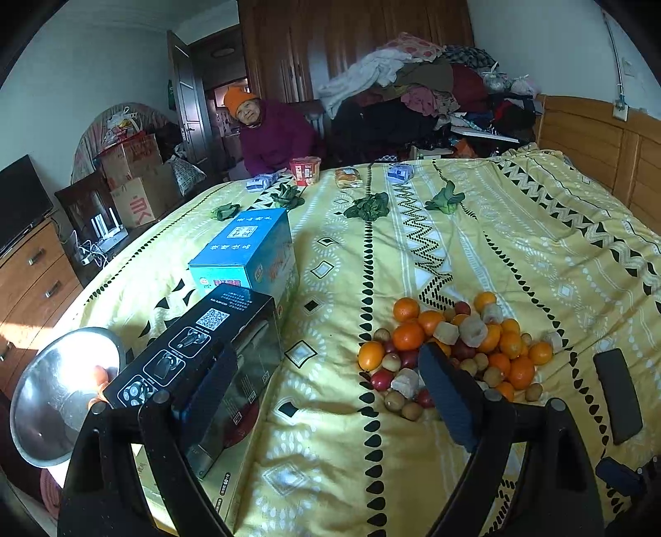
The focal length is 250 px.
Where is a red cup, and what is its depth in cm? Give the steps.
Position in the image: (305, 170)
Edges: (291, 171), (319, 171)
Size in pixels = 319 - 291 = 28 px
Actual size ≈ 11.0 cm
Depth = focal length × actual size / size in pixels = 250 × 11.0 / 28 = 98.2 cm
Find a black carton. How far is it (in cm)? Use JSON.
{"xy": [198, 343], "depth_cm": 19.0}
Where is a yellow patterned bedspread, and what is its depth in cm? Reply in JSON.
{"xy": [517, 248], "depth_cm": 46.0}
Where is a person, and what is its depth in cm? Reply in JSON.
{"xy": [273, 132], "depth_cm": 123.6}
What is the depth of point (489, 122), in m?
1.05
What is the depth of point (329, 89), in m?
1.23
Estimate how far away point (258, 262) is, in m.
0.29
